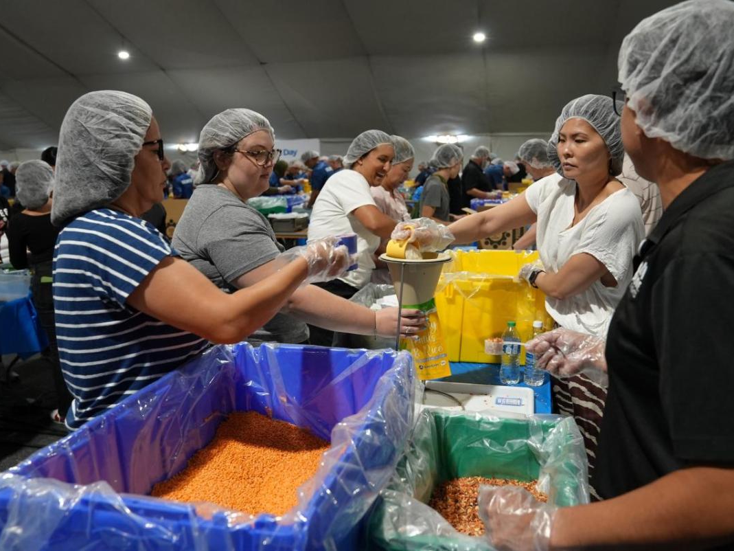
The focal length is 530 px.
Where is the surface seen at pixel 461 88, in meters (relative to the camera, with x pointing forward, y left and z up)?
(13.37, -2.39, 4.70)

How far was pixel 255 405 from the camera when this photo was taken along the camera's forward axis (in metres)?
1.49

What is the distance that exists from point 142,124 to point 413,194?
28.5ft

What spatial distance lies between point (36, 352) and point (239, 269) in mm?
3321

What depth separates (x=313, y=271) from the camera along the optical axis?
1385 mm

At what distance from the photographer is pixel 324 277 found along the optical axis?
144 centimetres

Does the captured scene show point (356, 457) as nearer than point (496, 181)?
Yes

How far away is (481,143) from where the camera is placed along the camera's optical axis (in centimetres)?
1616

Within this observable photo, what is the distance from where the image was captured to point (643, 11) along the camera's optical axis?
956 centimetres

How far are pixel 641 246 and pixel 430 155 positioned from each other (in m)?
16.2

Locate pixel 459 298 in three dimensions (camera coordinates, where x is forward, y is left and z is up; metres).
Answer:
(2.14, -0.37, -0.09)

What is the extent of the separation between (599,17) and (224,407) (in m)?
11.2

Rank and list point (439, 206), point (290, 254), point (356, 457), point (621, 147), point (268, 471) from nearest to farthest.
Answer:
point (356, 457), point (268, 471), point (290, 254), point (621, 147), point (439, 206)

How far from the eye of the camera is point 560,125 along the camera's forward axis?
2139 millimetres

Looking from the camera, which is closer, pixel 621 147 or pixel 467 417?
pixel 467 417

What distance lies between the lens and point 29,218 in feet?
11.9

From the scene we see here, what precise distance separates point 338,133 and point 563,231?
14871mm

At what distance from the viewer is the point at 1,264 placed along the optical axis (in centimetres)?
499

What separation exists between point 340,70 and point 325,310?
1244 centimetres

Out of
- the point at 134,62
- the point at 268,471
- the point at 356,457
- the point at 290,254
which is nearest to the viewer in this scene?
the point at 356,457

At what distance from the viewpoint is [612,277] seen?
6.41 ft

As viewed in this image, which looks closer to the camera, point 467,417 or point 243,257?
point 467,417

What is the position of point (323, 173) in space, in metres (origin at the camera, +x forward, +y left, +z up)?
(7.81, 0.64, 1.49)
